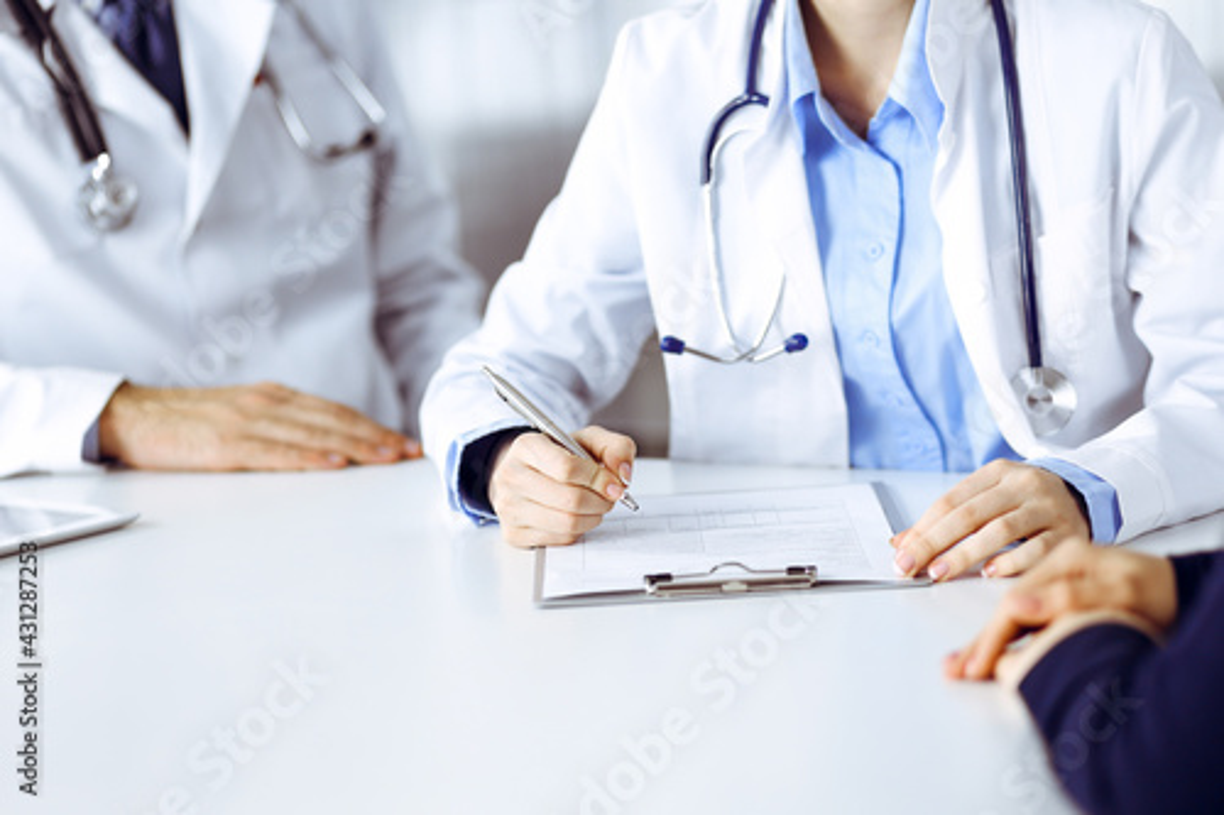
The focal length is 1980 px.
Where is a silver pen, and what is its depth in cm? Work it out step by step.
Position in the image: (544, 424)
Opposite edges: (481, 368), (640, 507)
Size in the image = √((640 - 481)² + (507 - 368)²) = 211 px
True size ≈ 13.2 cm
Depth = focal length · true size / size in the image = 1980 · 13.2 / 211 = 123.9 cm
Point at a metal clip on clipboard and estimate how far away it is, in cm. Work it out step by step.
Position in the image: (730, 581)
Opposite edges: (647, 586), (816, 576)
Size in the image = √((816 - 647)² + (586 - 576)²) = 169 px
True size ≈ 9.6 cm
Depth = focal length · true size / size in the image = 1980 · 9.6 / 169 = 112.5 cm
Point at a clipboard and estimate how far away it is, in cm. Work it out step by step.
Position in the image: (725, 532)
Opposite edges: (539, 571), (892, 527)
Size in the image = √((892 - 539)² + (571 - 527)²) = 356 px
True size ≈ 21.6 cm
Depth = focal length · true size / size in the image = 1980 · 21.6 / 356 = 120.1 cm
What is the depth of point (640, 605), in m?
1.12
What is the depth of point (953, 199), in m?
1.33
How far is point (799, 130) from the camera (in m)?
1.38
